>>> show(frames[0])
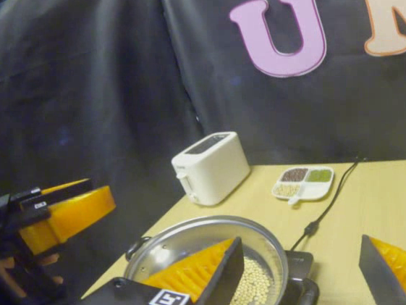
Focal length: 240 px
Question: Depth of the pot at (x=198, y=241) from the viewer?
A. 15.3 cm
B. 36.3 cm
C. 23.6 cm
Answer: B

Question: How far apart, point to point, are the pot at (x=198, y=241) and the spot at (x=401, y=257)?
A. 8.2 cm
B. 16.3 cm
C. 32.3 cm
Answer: C

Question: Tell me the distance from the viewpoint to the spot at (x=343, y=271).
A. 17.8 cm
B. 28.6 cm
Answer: B

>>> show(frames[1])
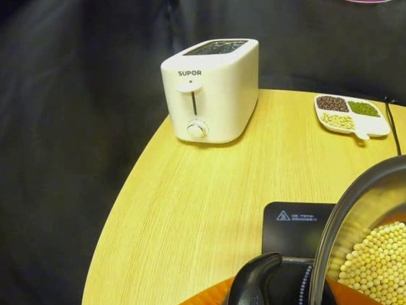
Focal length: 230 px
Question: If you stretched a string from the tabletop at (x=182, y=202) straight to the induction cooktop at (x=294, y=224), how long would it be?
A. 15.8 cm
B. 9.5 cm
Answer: A

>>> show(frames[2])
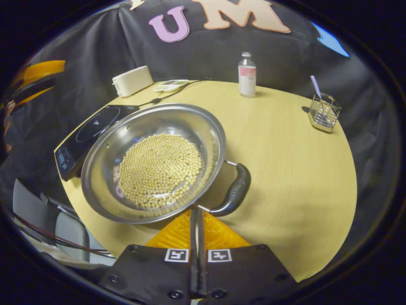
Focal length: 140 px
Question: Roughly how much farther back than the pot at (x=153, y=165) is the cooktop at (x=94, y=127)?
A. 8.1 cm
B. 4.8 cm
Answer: A

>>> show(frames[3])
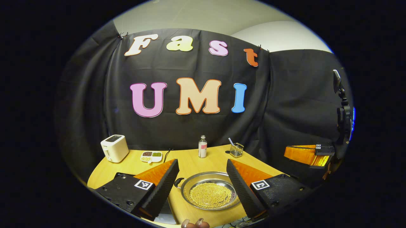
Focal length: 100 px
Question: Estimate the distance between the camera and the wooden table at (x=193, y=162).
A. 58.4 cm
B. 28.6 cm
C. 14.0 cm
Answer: A

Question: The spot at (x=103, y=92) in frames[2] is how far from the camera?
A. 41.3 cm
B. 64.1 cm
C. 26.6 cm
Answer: B

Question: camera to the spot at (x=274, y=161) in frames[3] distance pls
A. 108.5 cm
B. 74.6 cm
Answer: B

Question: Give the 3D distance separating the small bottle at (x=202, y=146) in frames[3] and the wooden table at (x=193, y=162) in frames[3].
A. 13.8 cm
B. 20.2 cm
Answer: A

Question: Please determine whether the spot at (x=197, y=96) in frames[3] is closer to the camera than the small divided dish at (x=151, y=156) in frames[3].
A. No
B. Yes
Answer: A

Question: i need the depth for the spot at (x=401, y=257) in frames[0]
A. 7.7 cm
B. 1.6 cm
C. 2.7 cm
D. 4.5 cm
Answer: A

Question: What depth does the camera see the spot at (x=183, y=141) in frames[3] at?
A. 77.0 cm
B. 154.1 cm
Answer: A

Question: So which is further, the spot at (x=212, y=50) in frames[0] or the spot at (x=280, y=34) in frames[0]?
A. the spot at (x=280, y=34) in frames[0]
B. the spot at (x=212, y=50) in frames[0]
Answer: B

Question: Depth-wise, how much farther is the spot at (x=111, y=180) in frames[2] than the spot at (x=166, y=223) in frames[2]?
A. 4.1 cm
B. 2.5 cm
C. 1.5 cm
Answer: A

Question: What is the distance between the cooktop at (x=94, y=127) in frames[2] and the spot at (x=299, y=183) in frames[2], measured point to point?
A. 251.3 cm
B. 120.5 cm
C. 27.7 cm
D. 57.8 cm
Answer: D

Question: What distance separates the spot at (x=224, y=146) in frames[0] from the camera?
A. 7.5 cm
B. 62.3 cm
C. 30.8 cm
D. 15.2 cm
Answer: B

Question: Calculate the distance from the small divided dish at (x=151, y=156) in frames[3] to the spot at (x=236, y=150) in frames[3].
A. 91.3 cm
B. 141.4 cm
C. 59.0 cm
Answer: C

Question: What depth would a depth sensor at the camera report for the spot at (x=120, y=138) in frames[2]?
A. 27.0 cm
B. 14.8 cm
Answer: A

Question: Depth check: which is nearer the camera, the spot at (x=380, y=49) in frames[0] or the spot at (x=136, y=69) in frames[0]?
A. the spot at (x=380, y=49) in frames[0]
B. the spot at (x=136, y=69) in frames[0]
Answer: A

